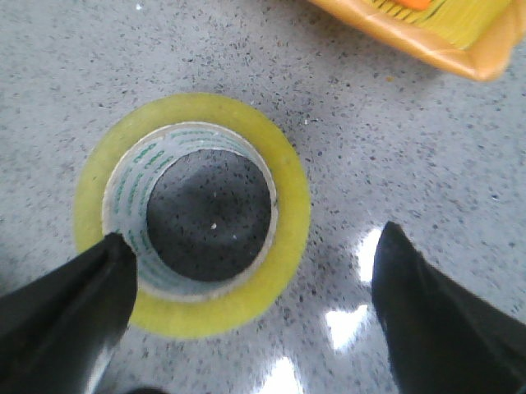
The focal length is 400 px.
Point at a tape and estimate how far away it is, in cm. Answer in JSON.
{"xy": [179, 125], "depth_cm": 19.3}
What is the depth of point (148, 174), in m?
0.22
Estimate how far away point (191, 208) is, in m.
0.23
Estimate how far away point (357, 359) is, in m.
0.21
